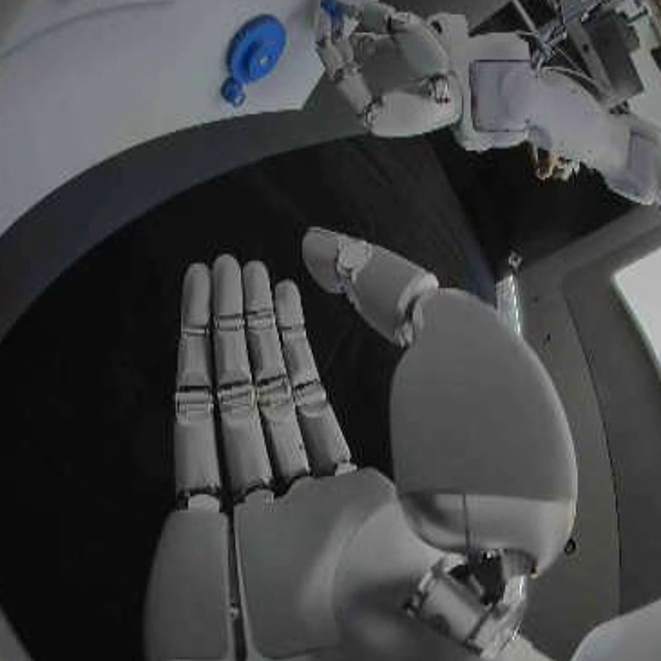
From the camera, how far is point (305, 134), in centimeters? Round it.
43 cm
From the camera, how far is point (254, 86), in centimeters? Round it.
22 cm
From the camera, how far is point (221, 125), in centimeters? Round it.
24 cm
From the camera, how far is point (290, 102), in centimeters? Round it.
29 cm
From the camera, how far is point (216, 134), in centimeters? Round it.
24 cm
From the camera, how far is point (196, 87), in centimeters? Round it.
16 cm
